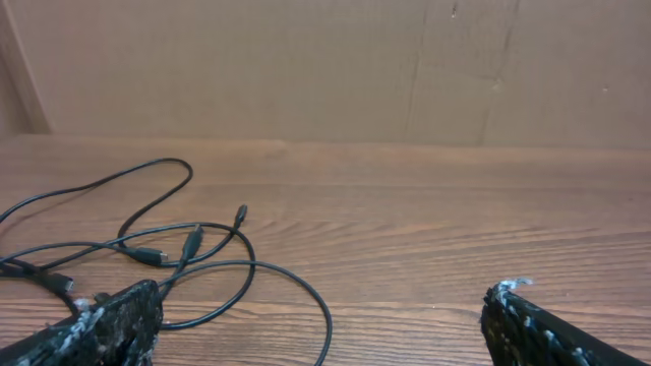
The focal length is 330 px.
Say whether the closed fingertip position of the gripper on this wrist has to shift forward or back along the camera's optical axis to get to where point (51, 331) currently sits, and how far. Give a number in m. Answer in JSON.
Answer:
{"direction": "back", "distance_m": 0.033}

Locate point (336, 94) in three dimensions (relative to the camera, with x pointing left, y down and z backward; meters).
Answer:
(-0.016, -0.159, -0.585)

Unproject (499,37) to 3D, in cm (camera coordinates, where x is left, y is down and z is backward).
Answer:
(-28.6, -24.3, -54.1)

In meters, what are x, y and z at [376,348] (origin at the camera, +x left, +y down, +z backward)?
(-0.040, 0.131, -0.262)

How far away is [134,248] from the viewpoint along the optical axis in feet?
1.096

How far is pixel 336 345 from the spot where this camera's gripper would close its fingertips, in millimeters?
193

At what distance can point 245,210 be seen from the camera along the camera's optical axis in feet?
1.360

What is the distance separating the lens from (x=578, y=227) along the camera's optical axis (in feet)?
1.340

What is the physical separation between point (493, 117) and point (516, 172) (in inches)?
4.90

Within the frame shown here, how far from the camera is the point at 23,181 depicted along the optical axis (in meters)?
0.471

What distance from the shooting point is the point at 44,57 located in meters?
0.557

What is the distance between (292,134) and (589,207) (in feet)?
1.556

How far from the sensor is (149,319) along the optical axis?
0.088 meters

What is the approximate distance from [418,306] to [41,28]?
0.702 m

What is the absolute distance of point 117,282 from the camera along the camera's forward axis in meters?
0.312

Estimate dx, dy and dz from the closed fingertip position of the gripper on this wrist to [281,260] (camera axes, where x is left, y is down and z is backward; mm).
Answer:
(47, 46, -250)

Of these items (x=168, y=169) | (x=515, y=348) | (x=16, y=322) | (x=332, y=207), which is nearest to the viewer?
(x=515, y=348)

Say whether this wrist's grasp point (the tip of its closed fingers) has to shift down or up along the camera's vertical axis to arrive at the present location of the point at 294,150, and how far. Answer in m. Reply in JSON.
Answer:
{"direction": "up", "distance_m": 0.092}

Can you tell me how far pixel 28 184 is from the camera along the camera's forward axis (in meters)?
0.463

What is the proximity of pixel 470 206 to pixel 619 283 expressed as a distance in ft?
0.549

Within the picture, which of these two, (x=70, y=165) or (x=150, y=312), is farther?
(x=70, y=165)

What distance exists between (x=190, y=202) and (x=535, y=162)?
1.834 feet

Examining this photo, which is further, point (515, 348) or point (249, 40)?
point (249, 40)

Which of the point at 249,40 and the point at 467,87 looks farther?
the point at 467,87

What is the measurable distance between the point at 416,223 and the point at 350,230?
3.32 inches

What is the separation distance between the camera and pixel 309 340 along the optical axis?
26.6cm

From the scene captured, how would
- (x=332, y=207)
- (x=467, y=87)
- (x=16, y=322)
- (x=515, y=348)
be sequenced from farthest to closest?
1. (x=467, y=87)
2. (x=332, y=207)
3. (x=16, y=322)
4. (x=515, y=348)
